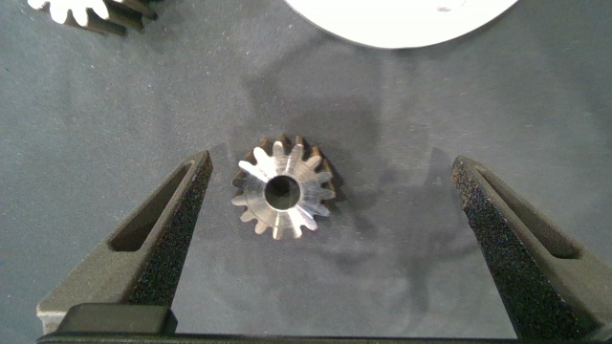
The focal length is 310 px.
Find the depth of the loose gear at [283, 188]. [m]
about 0.136m
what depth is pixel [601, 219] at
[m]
about 0.163m
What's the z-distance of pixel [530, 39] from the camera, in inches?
about 5.4in
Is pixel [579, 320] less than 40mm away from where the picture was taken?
nope
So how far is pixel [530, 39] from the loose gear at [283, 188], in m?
about 0.130m
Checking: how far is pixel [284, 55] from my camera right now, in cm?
about 13.7cm
